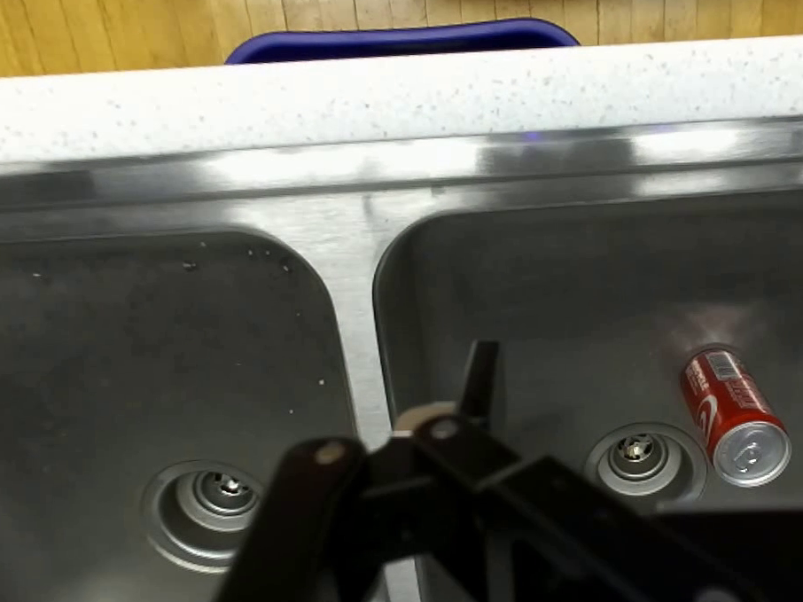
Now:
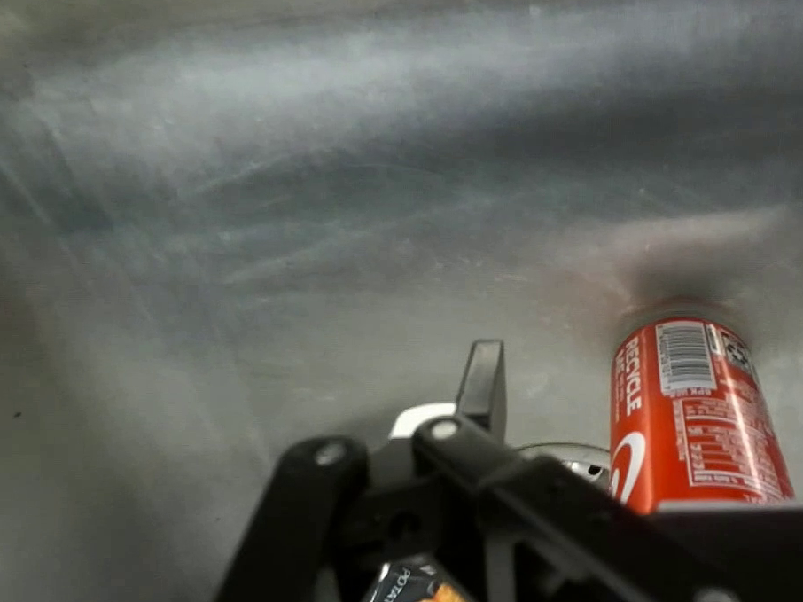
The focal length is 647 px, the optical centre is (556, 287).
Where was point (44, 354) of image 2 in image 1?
[426, 368]
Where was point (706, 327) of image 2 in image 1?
[728, 355]
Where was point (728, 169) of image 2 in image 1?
[739, 283]
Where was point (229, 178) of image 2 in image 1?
[516, 285]
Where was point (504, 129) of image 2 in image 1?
[645, 265]
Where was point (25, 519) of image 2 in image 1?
hidden
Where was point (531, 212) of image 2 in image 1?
[651, 301]
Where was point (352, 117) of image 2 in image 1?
[579, 259]
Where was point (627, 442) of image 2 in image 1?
[705, 401]
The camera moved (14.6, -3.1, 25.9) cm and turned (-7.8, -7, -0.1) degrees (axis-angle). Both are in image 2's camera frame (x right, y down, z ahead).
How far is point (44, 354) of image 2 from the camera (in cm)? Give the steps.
Same point in image 1: (426, 368)
Lens distortion: small
Without the rotation = (426, 368) rotated by (7.8, 7, 0.1) degrees = (507, 279)
Disparity in x = 507 - 44 = 463 px
Pixels from centre = 507 - 556 = -49 px
Depth = (focal length * move right - pixels from centre * move ahead) / disparity = (647 * 14.6 - (-49) * 25.9) / 463 = (9446.2 - (-1269.1)) / 463 = 10715.3 / 463 = 23.1 cm
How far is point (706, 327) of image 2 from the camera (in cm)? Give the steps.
Same point in image 1: (728, 355)
Lens distortion: small
Without the rotation = (728, 355) rotated by (7.8, 7, 0.1) degrees = (815, 268)
Disparity in x = 815 - 706 = 109 px
Pixels from centre = 815 - 556 = 259 px
Depth = (focal length * move right - pixels from centre * move ahead) / disparity = (647 * 14.6 - 259 * 25.9) / 109 = (9446.2 - 6708.1) / 109 = 2738.1 / 109 = 25.1 cm
